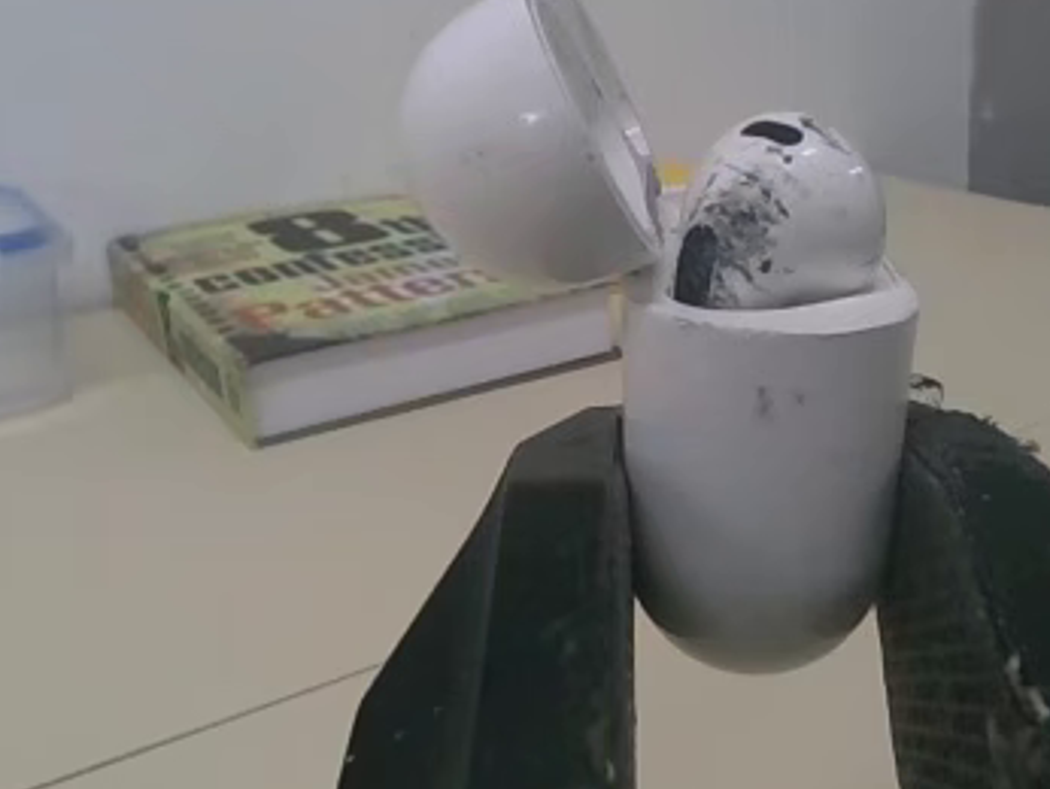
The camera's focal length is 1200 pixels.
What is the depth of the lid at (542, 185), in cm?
7.8
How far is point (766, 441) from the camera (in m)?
0.077
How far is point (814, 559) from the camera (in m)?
0.081
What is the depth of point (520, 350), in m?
0.481
